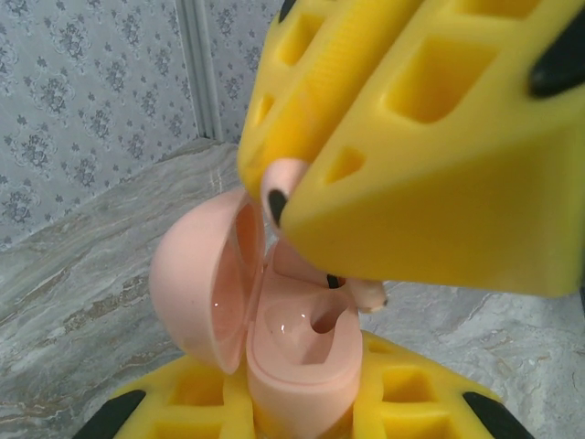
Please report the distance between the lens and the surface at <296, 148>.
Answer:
Seen from the camera, the surface at <296, 148> lies at a depth of 2.6 in.
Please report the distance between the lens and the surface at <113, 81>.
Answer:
Seen from the camera, the surface at <113, 81> lies at a depth of 24.2 in.
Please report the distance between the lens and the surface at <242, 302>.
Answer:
Seen from the camera, the surface at <242, 302> lies at a depth of 2.8 in.
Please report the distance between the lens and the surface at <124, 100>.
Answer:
Seen from the camera, the surface at <124, 100> lies at a depth of 25.4 in.
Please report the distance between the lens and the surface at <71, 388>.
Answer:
Seen from the camera, the surface at <71, 388> lies at a depth of 13.0 in.
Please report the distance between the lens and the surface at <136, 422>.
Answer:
Seen from the camera, the surface at <136, 422> lies at a depth of 2.1 in.
